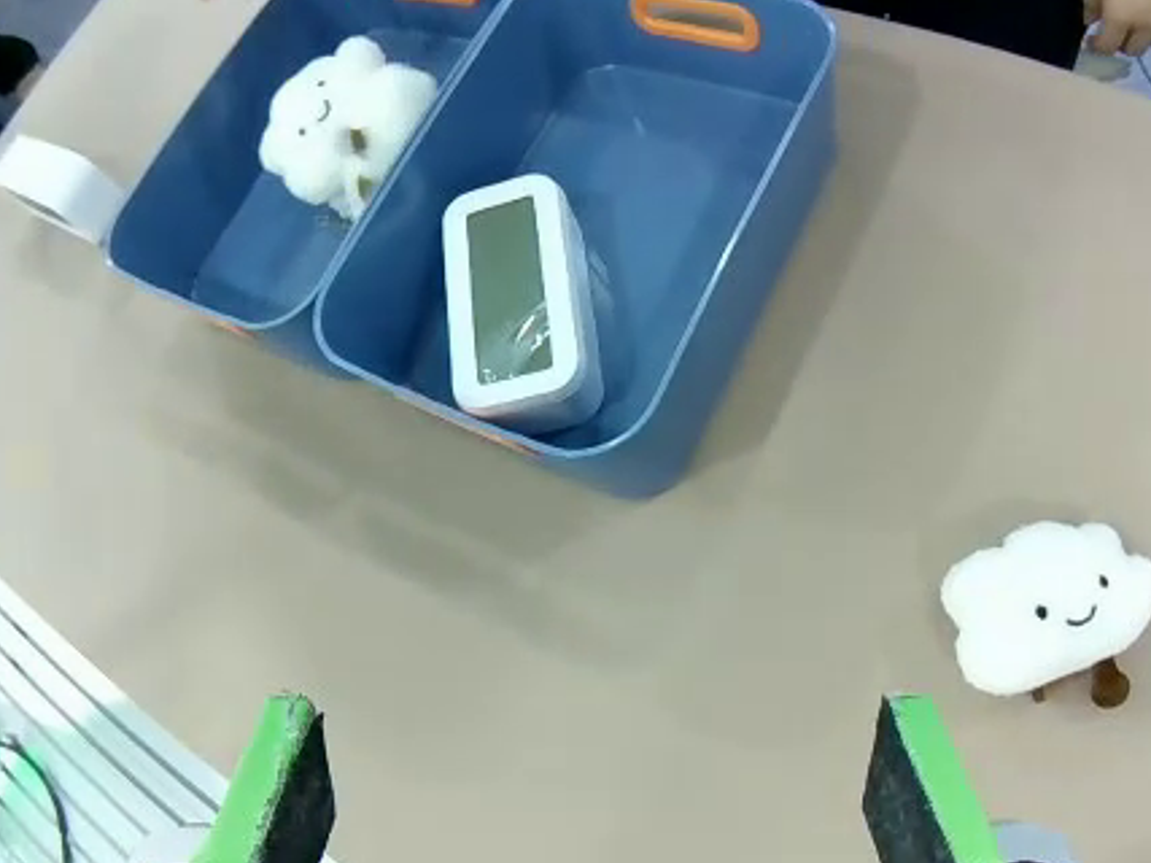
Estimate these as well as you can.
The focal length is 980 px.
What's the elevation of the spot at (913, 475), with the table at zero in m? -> approx. 0.000 meters
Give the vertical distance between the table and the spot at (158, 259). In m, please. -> approx. 0.052 meters
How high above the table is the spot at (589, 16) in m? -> approx. 0.056 meters
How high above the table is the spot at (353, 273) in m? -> approx. 0.086 meters
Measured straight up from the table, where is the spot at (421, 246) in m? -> approx. 0.050 meters
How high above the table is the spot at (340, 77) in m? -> approx. 0.094 meters
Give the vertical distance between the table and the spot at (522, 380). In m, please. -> approx. 0.060 meters
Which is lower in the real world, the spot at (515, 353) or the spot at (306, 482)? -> the spot at (306, 482)
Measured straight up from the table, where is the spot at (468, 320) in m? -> approx. 0.060 meters
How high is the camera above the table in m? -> approx. 0.471 meters
